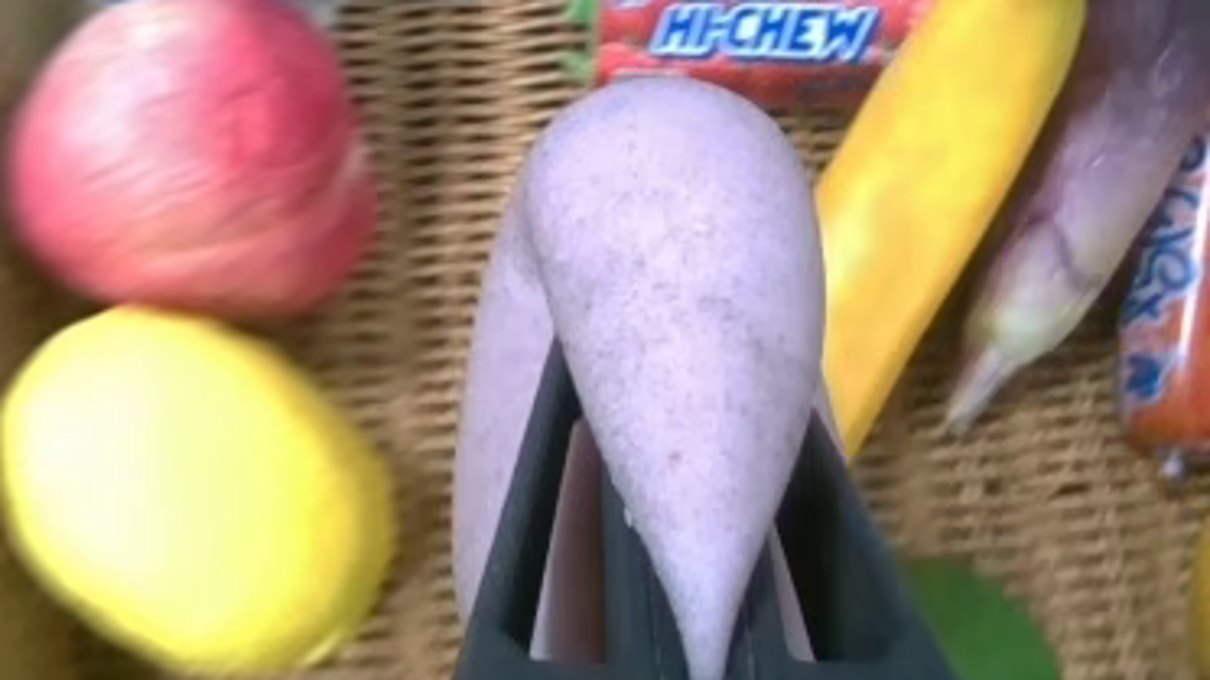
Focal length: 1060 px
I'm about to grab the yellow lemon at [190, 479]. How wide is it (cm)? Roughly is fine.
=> 8 cm
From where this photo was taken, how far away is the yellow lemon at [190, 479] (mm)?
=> 183 mm
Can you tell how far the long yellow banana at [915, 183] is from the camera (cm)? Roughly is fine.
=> 21 cm
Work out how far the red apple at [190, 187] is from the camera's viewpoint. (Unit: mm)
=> 191 mm
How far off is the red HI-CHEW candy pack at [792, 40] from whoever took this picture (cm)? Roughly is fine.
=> 25 cm
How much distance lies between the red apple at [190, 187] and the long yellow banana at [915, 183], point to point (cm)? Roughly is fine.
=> 14 cm
